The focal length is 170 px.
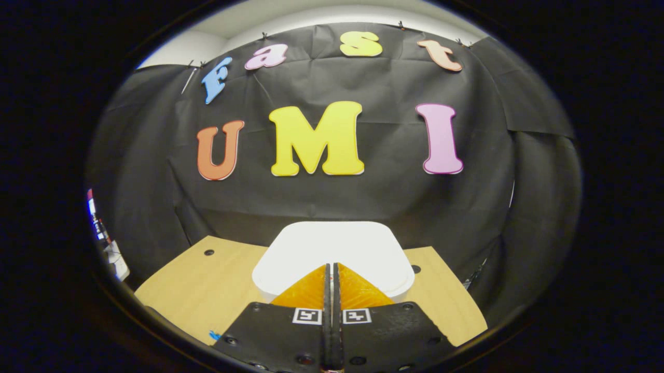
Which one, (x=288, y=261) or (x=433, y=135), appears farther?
(x=433, y=135)

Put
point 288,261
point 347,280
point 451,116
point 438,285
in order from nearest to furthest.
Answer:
point 347,280
point 288,261
point 438,285
point 451,116

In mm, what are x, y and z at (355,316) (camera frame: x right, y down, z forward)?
(11, 72, 61)

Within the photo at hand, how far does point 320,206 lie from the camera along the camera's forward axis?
2.021 feet

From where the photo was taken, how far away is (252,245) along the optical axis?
69.6cm

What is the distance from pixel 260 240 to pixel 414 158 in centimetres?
74.9

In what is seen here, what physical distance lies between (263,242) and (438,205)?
770 millimetres

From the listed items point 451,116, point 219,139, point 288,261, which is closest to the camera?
point 288,261

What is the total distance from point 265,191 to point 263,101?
434 mm

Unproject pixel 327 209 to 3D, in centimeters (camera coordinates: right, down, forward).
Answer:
(-2.1, 6.9, 61.3)

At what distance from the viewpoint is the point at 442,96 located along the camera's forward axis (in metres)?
0.43

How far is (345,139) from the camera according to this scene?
1.789ft

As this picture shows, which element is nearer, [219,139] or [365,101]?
[365,101]

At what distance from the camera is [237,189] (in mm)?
631

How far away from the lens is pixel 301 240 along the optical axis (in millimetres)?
276

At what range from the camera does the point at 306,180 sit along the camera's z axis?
604 mm

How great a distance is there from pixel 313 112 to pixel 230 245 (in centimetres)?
78.0

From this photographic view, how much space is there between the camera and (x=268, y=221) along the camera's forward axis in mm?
648

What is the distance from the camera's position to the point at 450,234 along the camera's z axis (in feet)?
1.84

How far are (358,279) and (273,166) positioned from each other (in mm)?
581

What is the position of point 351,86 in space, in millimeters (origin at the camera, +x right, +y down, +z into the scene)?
(69, -457, 506)

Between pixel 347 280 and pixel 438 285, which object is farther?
pixel 438 285

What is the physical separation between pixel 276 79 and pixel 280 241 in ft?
2.36
